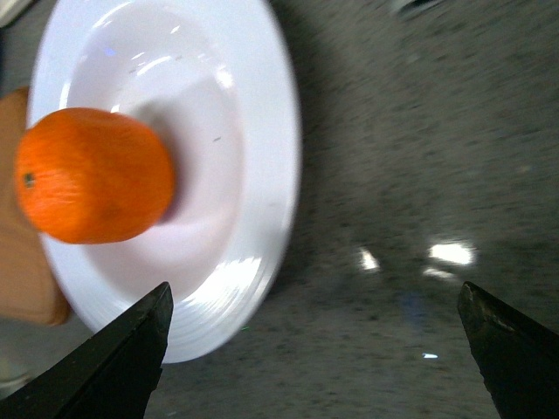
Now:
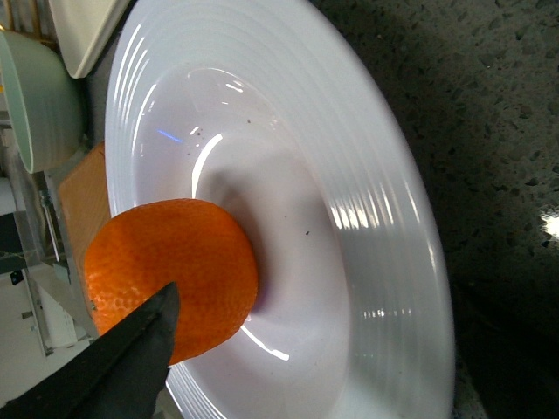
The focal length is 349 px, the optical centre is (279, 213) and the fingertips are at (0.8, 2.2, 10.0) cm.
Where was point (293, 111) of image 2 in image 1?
[227, 27]
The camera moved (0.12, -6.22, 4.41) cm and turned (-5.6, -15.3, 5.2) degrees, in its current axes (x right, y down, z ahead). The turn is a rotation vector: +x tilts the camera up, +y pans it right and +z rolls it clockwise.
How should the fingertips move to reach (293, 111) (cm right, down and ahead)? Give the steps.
Match in image 1: (227, 27)
Lens distortion: small
Without the rotation = (227, 27) rotated by (5.6, 15.3, -5.2) degrees = (301, -16)
Parallax in y = -16 − 111 = -127 px
Pixels from centre = -16 − 213 = -229 px
Depth = (focal length × move down − pixels from centre × move ahead) ÷ parallax = (349 × (-6.22) − (-229) × 4.41) ÷ (-127) = (-2170.78 − (-1009.89)) ÷ (-127) = -1160.89 ÷ (-127) = 9.1 cm
Right of the camera = (x − centre x) × depth ÷ focal length = (293 − 279) × 9.1 ÷ 349 = 0.4 cm
Down from the camera = (y − centre y) × depth ÷ focal length = (111 − 213) × 9.1 ÷ 349 = -2.7 cm
From the fingertips = (right, down, depth) − fingertips = (0.4, -2.7, 9.1) − (0.8, 2.2, 10.0) = (-0.4, -4.9, -0.9) cm
Is that point where the fingertips would close? no
